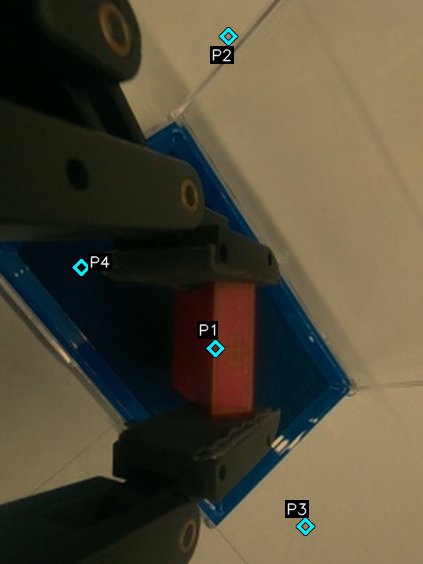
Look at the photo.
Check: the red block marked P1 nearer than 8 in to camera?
yes
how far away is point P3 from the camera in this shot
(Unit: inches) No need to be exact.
7 in
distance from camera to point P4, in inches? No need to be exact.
5 in
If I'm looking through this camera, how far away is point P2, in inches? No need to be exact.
7 in
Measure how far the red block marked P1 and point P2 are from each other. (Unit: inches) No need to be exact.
6 in
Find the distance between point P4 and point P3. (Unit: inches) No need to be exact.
6 in
